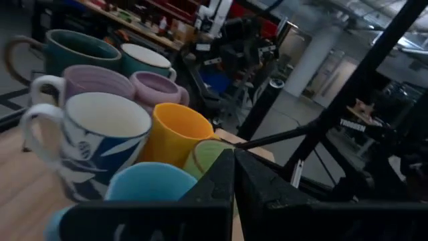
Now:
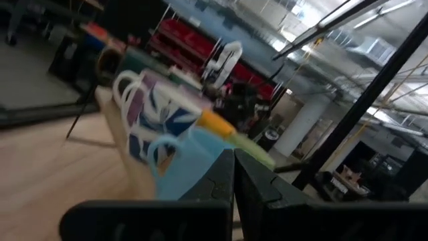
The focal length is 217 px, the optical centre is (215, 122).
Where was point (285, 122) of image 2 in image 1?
[292, 61]
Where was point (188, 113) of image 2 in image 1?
[121, 141]
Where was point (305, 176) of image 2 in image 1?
[312, 138]
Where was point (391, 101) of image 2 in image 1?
[415, 23]
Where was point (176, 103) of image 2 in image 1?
[96, 133]
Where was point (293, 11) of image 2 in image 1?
out of view
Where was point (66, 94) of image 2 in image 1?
hidden
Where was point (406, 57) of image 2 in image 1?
out of view
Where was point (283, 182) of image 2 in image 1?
on the gripper
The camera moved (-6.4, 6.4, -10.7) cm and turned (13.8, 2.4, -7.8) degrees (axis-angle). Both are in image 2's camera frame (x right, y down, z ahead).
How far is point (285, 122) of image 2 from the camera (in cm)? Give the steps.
Match in image 1: (292, 61)
Lens distortion: small
Corrected for the turn = (292, 61) rotated by (-13.8, -2.4, 7.8) degrees = (283, 125)
Disparity in y = 125 - 122 = 3 px, too small to triangulate
Depth by eye ~ 489.8 cm
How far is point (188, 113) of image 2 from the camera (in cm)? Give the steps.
Match in image 1: (121, 141)
Lens distortion: small
Corrected for the turn = (121, 141) rotated by (-13.8, -2.4, 7.8) degrees = (100, 182)
Disparity in x = 100 - 188 = -88 px
Pixels from centre = 100 - 215 = -115 px
Depth = (focal length * move right - pixels from centre * move ahead) / disparity = (217 * (-6.4) - (-115) * (-10.7)) / (-88) = (-1388.8 - 1230.5) / (-88) = -2619.3 / (-88) = 29.8 cm
